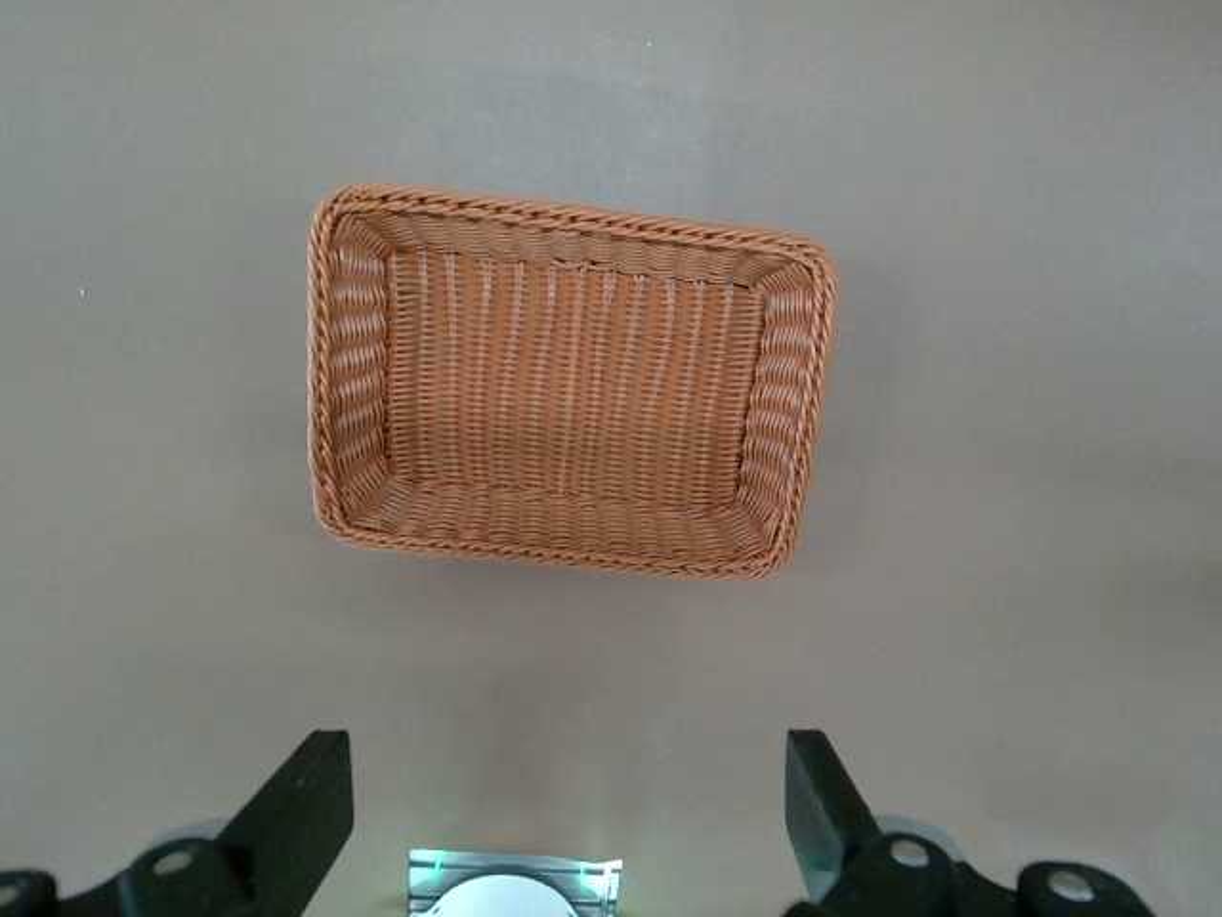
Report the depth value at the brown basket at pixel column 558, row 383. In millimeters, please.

554 mm.

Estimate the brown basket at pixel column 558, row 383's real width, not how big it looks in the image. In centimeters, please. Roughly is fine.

24 cm.

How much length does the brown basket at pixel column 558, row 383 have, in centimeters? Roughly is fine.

34 cm.

